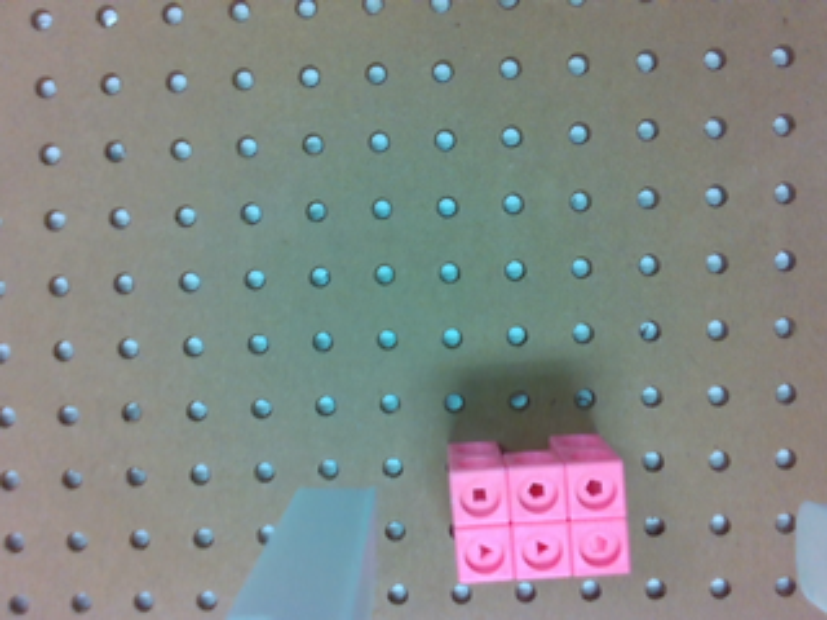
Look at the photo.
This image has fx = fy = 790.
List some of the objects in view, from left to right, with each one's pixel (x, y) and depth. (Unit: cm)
pink plastic block: [476, 474], 27.1 cm
pink plastic block: [481, 554], 27.4 cm
pink plastic block: [536, 479], 27.1 cm
pink plastic block: [541, 551], 27.3 cm
pink plastic block: [595, 481], 27.3 cm
pink plastic block: [600, 546], 27.5 cm

